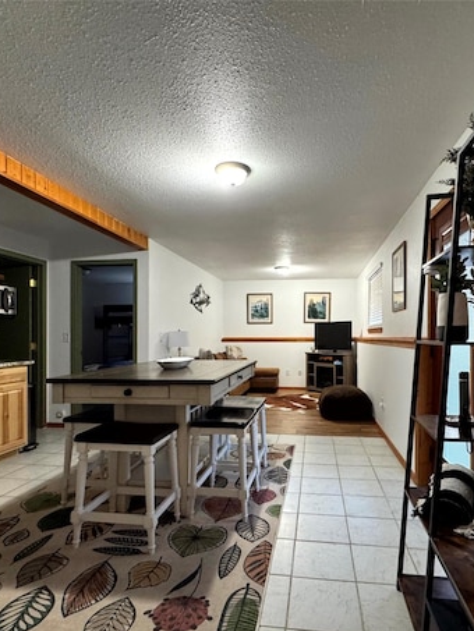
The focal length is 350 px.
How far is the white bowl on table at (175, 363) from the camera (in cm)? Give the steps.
Endpoints: (156, 361), (194, 359)
True size ≈ 27.0 cm
Size in pixels = √((194 − 156)² + (361 − 359)²) = 38 px
Depth = focal length × true size / size in pixels = 350 × 27.0 / 38 = 248.7 cm
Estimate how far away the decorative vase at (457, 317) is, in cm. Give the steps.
Endpoints: (457, 291), (457, 343)
True size ≈ 19.0 cm
Size in pixels = 343 − 291 = 52 px
Depth = focal length × true size / size in pixels = 350 × 19.0 / 52 = 127.9 cm
